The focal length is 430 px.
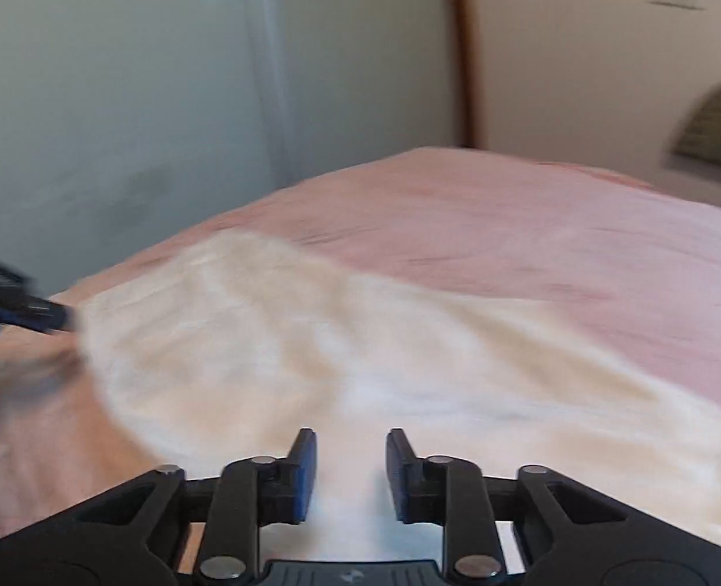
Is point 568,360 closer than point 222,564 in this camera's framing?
No

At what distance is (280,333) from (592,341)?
0.683 feet

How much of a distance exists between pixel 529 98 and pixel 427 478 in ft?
5.242

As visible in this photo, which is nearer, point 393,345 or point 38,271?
point 393,345

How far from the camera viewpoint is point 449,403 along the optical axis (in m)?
0.220

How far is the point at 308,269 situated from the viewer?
36.5 centimetres

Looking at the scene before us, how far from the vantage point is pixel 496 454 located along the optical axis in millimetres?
187

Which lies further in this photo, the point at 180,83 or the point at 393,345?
the point at 180,83

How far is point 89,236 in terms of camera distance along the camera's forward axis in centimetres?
74.0

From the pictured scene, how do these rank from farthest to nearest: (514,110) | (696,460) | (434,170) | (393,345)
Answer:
(514,110) > (434,170) > (393,345) > (696,460)

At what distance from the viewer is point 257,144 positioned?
0.977 meters

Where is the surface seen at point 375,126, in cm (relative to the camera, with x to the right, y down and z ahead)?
(4.6, -51.1, 126.7)

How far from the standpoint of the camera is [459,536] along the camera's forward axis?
63 mm

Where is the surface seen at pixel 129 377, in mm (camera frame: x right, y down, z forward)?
(-153, 52, 256)

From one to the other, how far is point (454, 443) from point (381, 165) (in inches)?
21.85

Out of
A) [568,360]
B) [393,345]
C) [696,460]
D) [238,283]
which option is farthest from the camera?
[238,283]

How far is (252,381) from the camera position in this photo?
24.4 centimetres

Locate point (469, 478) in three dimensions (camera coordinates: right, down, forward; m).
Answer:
(0.024, 0.039, 0.085)

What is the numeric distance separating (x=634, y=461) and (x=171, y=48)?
991 mm

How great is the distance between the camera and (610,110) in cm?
117.5

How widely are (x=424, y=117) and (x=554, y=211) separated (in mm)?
1079

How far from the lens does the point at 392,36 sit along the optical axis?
1.223m

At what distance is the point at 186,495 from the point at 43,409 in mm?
251
